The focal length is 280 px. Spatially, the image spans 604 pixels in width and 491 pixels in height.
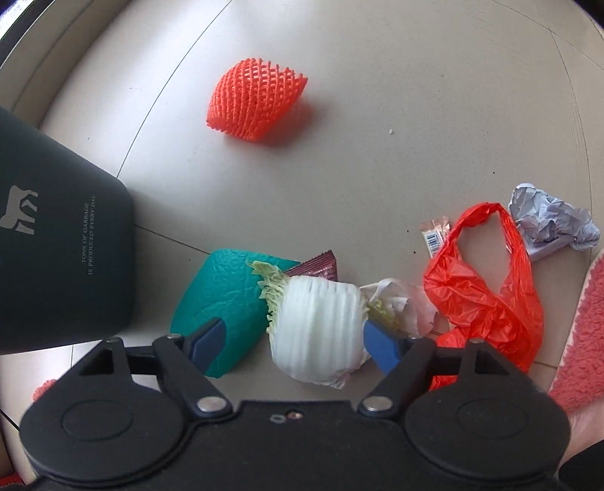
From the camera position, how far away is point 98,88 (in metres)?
0.347

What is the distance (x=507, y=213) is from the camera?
0.651ft

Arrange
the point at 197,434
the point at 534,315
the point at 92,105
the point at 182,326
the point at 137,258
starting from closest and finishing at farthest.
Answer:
1. the point at 197,434
2. the point at 534,315
3. the point at 182,326
4. the point at 137,258
5. the point at 92,105

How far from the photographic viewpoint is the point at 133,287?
0.256 meters

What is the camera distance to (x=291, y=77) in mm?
226

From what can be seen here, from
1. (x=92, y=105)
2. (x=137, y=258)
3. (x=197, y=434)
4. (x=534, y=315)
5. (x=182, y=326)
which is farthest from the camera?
(x=92, y=105)

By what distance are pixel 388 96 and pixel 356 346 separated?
0.792 ft

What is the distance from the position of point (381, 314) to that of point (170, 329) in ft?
0.650

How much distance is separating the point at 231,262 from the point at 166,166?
0.485 feet

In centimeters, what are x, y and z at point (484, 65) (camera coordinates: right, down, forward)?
(23.7, -24.2, 23.2)

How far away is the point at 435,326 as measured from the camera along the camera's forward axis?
8.29 inches

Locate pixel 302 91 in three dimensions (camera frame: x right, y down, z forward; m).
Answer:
(0.005, -0.159, 0.238)

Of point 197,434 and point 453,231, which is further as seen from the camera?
point 453,231

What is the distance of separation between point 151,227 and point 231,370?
0.553ft

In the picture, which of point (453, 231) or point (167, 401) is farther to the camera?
point (453, 231)

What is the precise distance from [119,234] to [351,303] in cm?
22.9

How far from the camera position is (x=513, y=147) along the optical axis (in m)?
0.214

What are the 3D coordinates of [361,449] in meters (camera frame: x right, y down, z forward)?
(0.012, 0.037, 0.043)

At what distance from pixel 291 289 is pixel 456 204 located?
6.38 inches

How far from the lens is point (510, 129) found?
21.7 centimetres

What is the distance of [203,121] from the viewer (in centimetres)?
27.9

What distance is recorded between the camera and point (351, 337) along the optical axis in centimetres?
18.5

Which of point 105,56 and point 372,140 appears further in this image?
point 105,56
